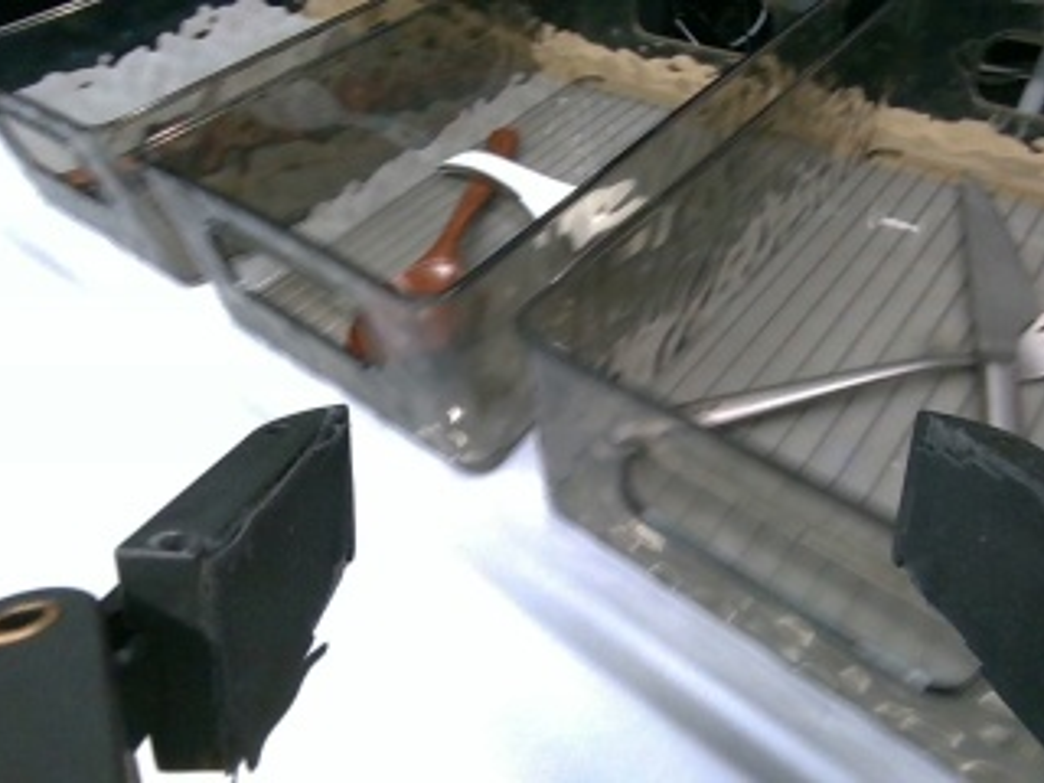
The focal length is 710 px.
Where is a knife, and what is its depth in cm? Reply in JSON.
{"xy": [1003, 305], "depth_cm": 25.9}
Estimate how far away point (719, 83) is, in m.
0.24
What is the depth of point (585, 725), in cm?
17.8
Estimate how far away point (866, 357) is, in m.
0.25
